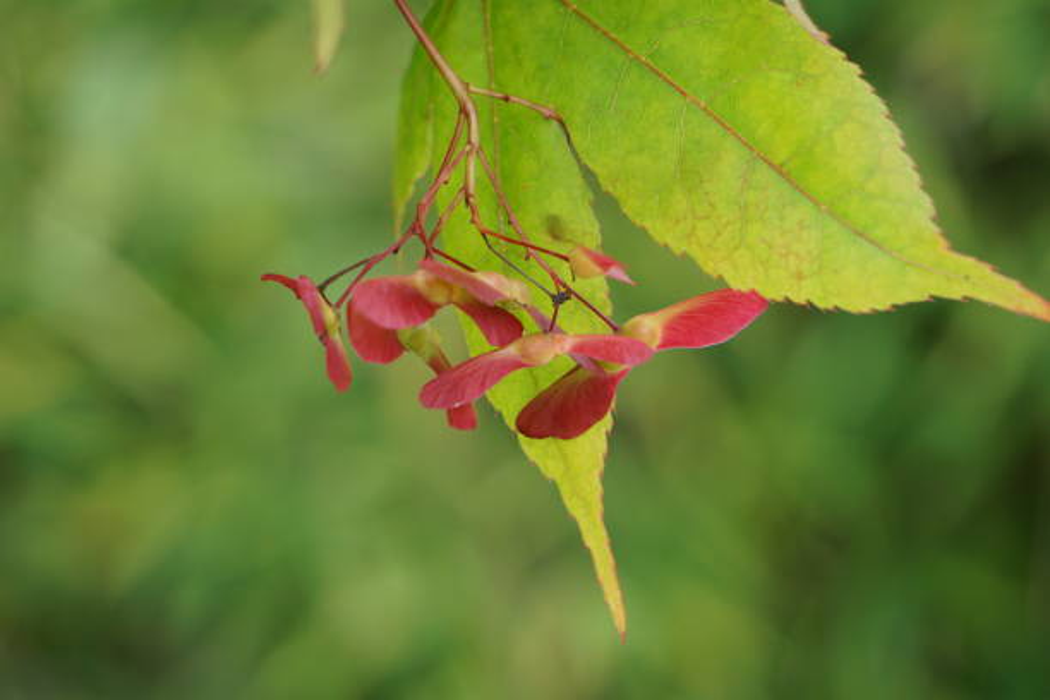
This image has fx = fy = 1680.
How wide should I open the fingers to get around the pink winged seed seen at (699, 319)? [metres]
0.005 m

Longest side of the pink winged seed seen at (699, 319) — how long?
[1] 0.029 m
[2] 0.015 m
2

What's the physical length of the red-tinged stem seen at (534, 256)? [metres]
0.025 m

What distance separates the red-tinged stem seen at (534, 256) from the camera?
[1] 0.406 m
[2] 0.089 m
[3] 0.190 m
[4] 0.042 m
3

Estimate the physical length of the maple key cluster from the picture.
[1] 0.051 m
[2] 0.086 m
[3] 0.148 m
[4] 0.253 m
1

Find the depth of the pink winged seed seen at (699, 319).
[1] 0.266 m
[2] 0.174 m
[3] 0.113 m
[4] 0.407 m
2

